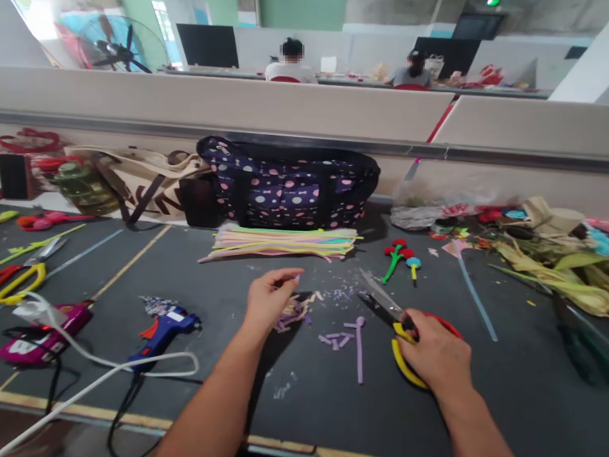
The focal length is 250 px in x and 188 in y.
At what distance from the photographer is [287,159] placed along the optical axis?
1.751ft

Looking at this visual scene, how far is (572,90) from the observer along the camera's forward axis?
5.250 feet

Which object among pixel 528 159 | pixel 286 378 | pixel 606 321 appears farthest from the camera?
pixel 528 159

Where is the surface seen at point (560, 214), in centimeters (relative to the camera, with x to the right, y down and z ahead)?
(58.9, -4.4, 56.7)

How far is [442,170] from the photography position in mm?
607

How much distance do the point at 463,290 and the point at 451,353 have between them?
20.8cm

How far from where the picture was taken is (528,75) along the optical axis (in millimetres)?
2525

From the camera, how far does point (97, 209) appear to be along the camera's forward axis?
719 millimetres

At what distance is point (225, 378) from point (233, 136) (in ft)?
2.004

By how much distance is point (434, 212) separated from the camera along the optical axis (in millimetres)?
630

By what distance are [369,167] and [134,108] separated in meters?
0.544

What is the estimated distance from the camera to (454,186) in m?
0.620

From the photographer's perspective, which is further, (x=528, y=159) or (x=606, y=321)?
(x=528, y=159)

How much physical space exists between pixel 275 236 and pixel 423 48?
142.68 inches

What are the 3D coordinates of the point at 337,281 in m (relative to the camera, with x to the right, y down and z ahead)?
(0.069, 0.140, 0.532)

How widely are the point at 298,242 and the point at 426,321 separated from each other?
30.1 centimetres

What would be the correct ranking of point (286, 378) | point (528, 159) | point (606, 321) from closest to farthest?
1. point (286, 378)
2. point (606, 321)
3. point (528, 159)

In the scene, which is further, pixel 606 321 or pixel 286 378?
pixel 606 321

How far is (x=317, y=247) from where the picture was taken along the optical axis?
1.867 ft

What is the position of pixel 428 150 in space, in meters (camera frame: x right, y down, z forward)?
(0.272, -0.225, 0.526)

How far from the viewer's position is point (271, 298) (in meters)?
0.386

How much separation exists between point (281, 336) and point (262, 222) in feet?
1.060
